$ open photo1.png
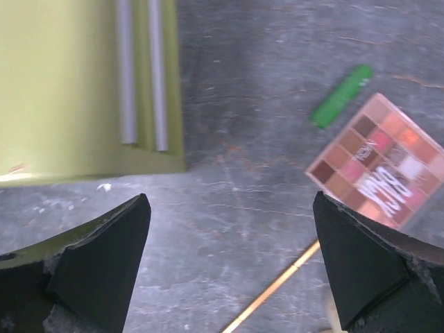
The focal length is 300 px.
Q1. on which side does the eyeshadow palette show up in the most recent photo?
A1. right

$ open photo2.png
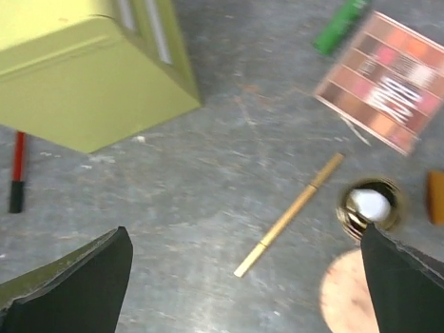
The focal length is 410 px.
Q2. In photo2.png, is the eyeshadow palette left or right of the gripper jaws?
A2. right

